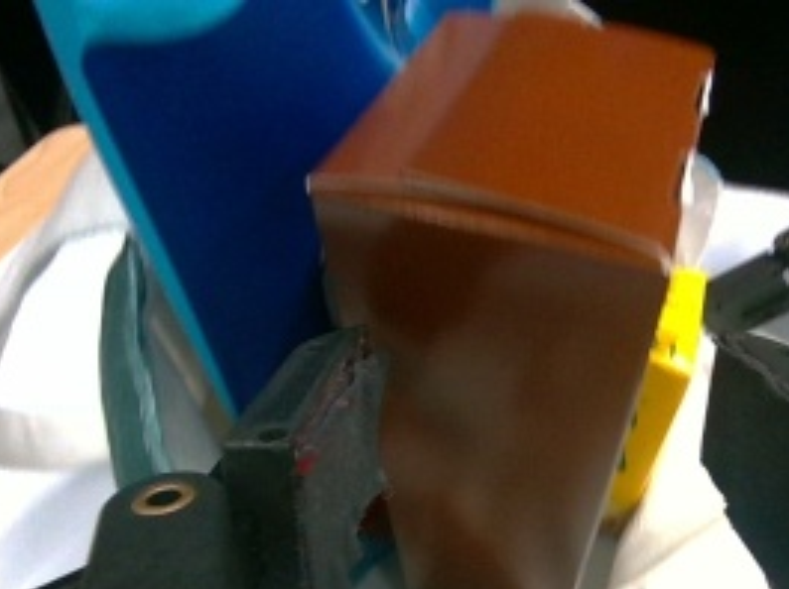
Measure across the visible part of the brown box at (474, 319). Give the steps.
Physical size ≈ 5.3 cm
Endpoints: (330, 290), (645, 354)
Apparent size = √((645 − 330)² + (354 − 290)²) = 321 px
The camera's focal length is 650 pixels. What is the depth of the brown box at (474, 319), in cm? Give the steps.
Distance = focal length × physical size / apparent size = 650 × 5.3 / 321 = 10.7 cm
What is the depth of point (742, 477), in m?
0.09
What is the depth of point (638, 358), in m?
0.11
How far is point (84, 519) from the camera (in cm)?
25.6
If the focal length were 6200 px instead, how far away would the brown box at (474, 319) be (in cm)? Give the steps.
Distance = focal length × physical size / apparent size = 6200 × 5.3 / 321 = 102.4 cm
